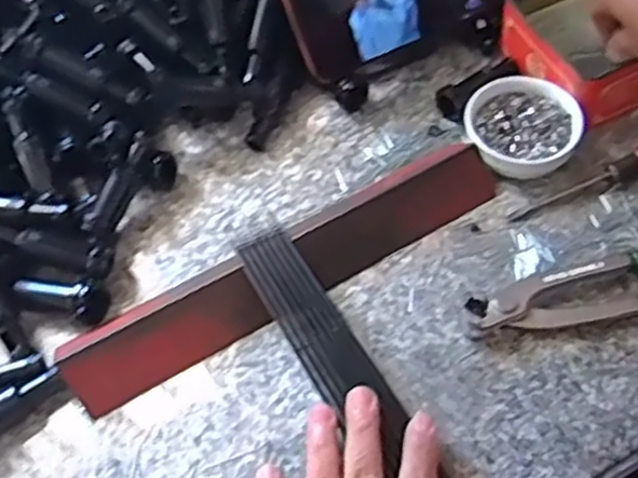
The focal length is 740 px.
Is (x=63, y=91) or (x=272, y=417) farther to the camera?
(x=63, y=91)

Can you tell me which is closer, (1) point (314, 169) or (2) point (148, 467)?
(2) point (148, 467)

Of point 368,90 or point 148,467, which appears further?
point 368,90

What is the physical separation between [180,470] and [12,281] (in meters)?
0.15

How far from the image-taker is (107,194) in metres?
0.46

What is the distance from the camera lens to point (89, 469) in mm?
399

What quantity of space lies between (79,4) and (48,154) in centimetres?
10.6

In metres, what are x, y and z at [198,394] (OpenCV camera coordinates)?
(-0.062, 0.083, 0.415)

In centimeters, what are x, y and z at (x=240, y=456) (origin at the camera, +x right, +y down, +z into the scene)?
(-3.8, 11.2, 39.0)

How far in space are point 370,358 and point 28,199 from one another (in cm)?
21.4

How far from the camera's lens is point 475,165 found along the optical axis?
46.4 cm

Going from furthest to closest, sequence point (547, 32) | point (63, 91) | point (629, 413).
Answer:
point (547, 32) > point (63, 91) > point (629, 413)

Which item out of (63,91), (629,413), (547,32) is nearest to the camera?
(629,413)

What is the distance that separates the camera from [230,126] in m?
0.52

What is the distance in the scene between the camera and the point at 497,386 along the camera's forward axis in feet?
1.29

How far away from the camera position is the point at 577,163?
1.546ft

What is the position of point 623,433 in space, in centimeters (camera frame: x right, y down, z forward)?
(16.0, 10.3, 36.8)

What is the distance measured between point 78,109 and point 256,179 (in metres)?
0.11

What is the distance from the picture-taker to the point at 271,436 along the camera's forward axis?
0.39 metres

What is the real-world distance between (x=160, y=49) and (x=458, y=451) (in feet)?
1.05

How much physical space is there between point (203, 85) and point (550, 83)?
220mm

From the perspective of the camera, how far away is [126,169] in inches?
18.59

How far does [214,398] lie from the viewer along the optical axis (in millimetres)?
411
